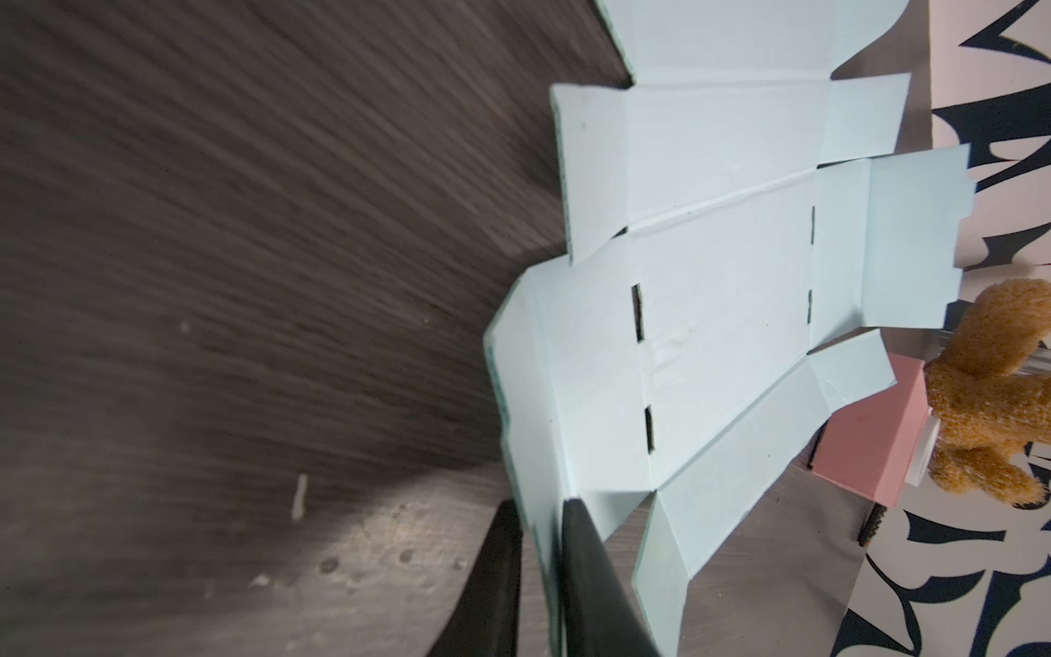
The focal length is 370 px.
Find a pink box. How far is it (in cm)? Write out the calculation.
Location: (866, 448)
Edge pixels: (850, 490), (903, 356)
Span in pixels = √((903 - 850)² + (490 - 356)²) = 144 px
Real span ≈ 10.5 cm
Depth = focal length × real span / span in pixels = 370 × 10.5 / 144 = 27.0 cm
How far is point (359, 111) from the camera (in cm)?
7.2
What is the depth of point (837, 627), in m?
0.568
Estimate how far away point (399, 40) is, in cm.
7.4
